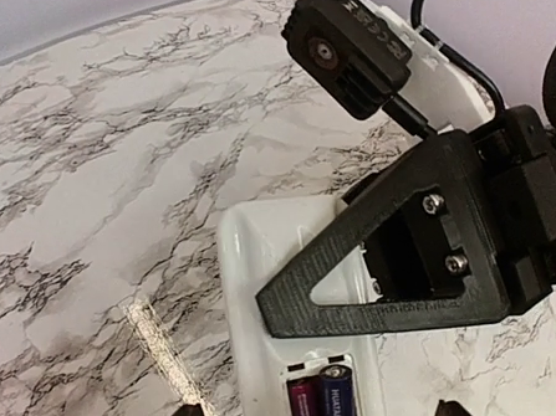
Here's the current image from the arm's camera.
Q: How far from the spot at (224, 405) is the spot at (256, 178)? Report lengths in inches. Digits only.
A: 8.0
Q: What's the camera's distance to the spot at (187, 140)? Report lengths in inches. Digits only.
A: 15.8
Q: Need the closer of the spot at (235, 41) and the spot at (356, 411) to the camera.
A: spot at (356, 411)
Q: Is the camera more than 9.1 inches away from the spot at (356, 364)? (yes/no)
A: no
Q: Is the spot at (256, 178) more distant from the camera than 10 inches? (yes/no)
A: yes
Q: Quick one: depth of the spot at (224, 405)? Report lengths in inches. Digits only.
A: 10.6
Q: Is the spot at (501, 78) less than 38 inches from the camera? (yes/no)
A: yes
